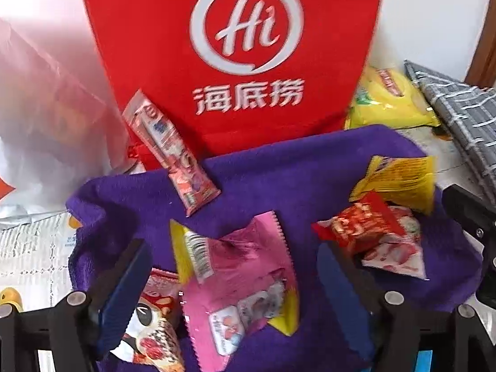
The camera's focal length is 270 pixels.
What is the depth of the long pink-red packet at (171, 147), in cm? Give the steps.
Physical size ≈ 2.6 cm
Opposite edges: (156, 158), (183, 140)
Size in the image = √((183 - 156)² + (158 - 140)²) = 32 px
Distance = focal length · physical size / size in the image = 270 · 2.6 / 32 = 21.9 cm
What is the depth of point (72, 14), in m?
0.222
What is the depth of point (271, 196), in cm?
26.3
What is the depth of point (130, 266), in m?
0.088
